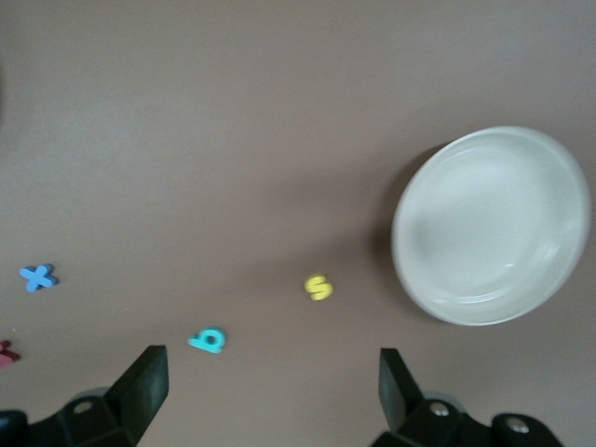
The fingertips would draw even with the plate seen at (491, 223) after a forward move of 21.1cm.
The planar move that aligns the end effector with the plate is 21.0cm to the right and 3.7cm up.
